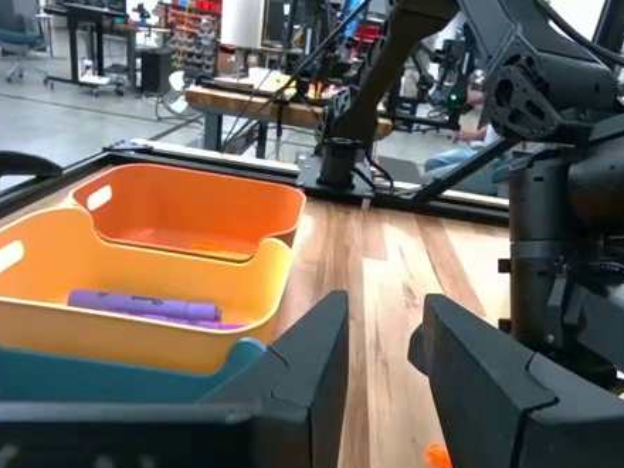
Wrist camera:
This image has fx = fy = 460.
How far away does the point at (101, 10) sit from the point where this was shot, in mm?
Around 3897 millimeters
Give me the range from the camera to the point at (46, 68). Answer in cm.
Around 454 centimeters
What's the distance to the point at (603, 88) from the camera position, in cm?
Around 25 centimeters
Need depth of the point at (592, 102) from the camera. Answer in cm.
Around 25 centimeters
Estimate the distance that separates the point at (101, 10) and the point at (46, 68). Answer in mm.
Around 1043 millimeters
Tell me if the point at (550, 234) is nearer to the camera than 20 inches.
Yes
